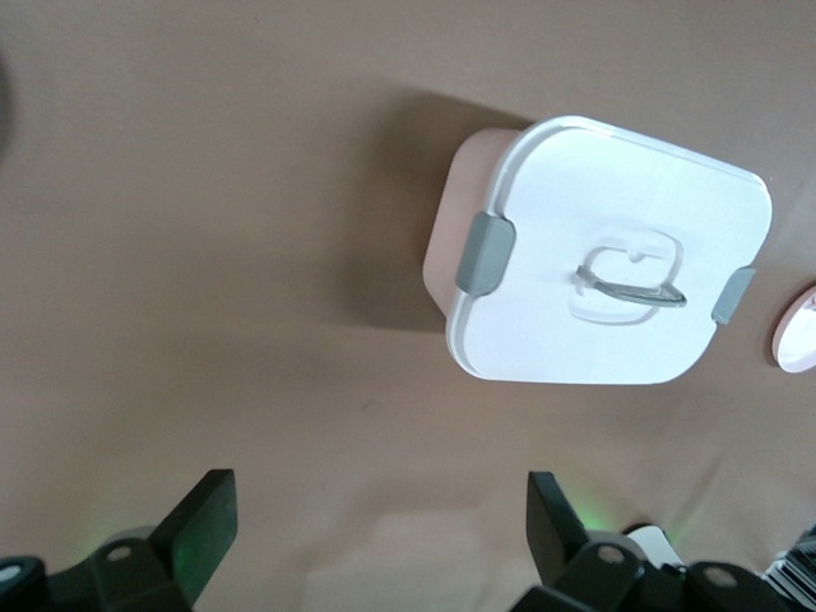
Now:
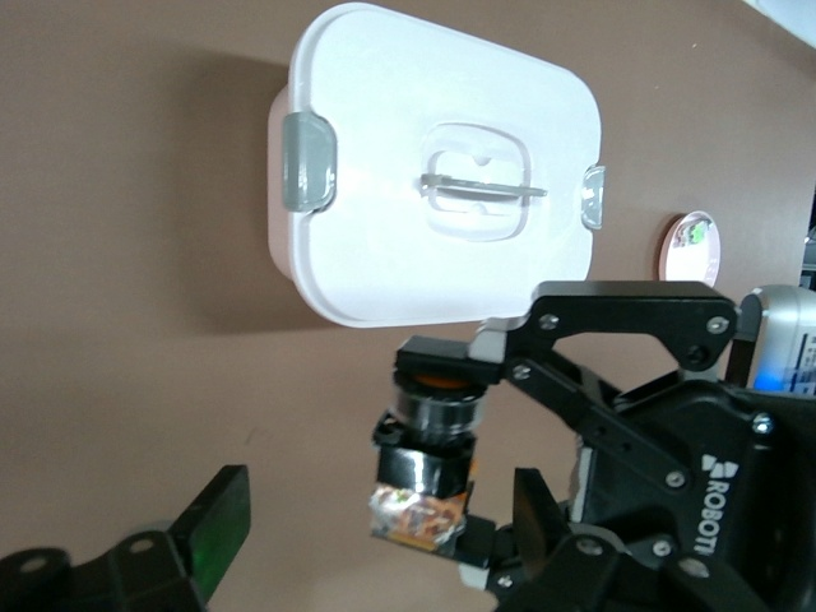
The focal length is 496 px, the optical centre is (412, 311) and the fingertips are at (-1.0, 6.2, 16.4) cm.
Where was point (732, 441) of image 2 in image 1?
out of view
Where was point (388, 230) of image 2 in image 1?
[533, 311]
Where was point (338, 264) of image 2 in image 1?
[484, 336]
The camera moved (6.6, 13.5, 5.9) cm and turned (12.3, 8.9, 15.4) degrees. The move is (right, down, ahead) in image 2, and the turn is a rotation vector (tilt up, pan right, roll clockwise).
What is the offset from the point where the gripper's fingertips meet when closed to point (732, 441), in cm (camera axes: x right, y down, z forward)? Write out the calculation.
Match in image 1: out of view, so can't triangulate
Estimated depth ≈ 16.1 cm
Right of the camera = (x - centre x) * depth / focal length = (732 - 412) * 16.1 / 496 = 10.4 cm
Down from the camera = (y - centre y) * depth / focal length = (441 - 311) * 16.1 / 496 = 4.2 cm
Offset = (right, down, depth) - fingertips = (10.4, 4.2, 16.1) - (-1.0, 6.2, 16.4) = (11.4, -2.0, -0.3) cm
Between the fingers? no
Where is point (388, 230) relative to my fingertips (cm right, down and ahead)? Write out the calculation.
Match in image 1: (533, 311)
Lens distortion: small
Corrected for the turn = (533, 311) rotated by (-12.3, -8.9, -15.4) degrees = (466, 395)
Disparity in y = 395 - 230 = 165 px
Pixels from centre = 395 - 311 = 84 px
Depth = (focal length * move down - pixels from centre * move ahead) / disparity = (496 * 13.5 - 84 * 5.9) / 165 = (6696 - 495.6) / 165 = 6200.4 / 165 = 37.6 cm
Right of the camera = (x - centre x) * depth / focal length = (388 - 412) * 37.6 / 496 = -1.8 cm
Down from the camera = (y - centre y) * depth / focal length = (230 - 311) * 37.6 / 496 = -6.1 cm
Offset = (right, down, depth) - fingertips = (-1.8, -6.1, 37.6) - (-1.0, 6.2, 16.4) = (-0.8, -12.3, 21.2) cm
Between the fingers? no
